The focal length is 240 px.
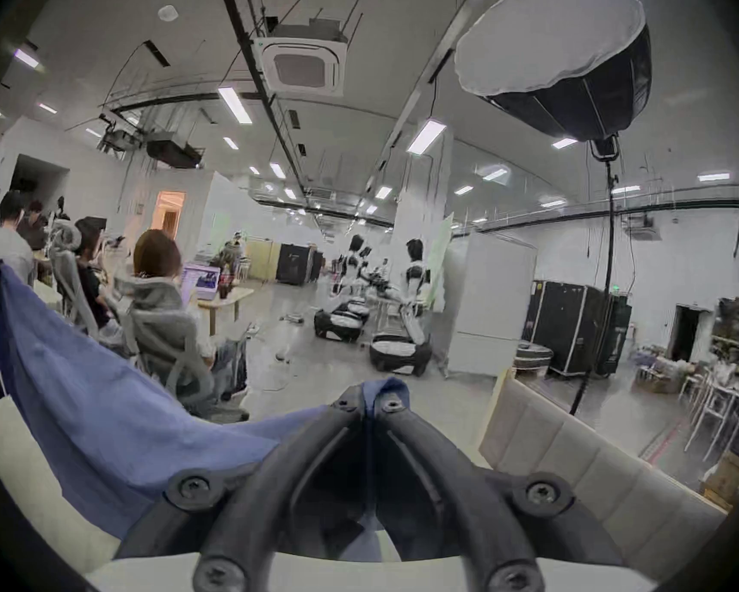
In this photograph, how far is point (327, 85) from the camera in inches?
86.02

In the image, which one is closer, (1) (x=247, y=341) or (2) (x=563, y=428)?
(2) (x=563, y=428)

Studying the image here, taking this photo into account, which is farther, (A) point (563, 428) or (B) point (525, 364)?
(B) point (525, 364)

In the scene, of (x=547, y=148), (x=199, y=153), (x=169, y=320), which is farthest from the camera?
(x=199, y=153)

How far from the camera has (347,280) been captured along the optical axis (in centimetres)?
341.1

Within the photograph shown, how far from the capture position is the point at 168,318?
24.85 inches

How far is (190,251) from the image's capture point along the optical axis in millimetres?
5189

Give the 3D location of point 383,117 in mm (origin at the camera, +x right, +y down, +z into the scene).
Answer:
(329, -4333, 4936)

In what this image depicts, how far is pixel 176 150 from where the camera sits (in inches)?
160.86

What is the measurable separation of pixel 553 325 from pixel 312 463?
4.342 m

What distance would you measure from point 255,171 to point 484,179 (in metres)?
6.955

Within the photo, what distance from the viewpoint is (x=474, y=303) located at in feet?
8.975

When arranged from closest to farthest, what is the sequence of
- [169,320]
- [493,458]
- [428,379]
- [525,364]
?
1. [169,320]
2. [493,458]
3. [428,379]
4. [525,364]

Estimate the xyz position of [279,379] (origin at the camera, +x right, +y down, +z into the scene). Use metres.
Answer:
(-0.816, 0.769, 2.069)

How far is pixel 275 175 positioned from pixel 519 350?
25.445 ft

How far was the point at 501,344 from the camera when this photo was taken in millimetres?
2791

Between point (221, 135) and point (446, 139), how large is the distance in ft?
20.435

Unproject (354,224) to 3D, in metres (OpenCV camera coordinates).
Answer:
(-0.448, -2.159, 7.172)

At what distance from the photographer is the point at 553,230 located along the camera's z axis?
5.572m

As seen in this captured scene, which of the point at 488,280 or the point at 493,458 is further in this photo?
the point at 488,280

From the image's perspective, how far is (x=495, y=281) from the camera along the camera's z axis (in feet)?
8.785

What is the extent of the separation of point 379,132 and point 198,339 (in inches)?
255.97

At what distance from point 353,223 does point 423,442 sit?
7516 mm
